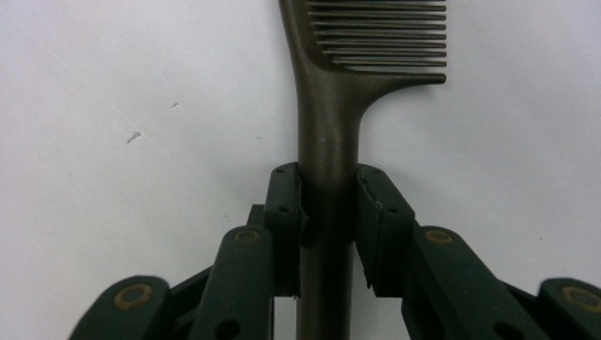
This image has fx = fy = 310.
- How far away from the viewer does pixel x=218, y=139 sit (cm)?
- Around 10.6 centimeters.
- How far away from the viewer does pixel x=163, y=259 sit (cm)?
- Around 11.6 centimeters.
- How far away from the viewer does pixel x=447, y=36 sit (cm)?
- Around 9.4 centimeters.
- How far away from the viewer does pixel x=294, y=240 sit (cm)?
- Around 7.0 centimeters.
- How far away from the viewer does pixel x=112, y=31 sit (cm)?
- Around 9.9 centimeters.
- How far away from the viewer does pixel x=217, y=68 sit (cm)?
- Around 10.0 centimeters.
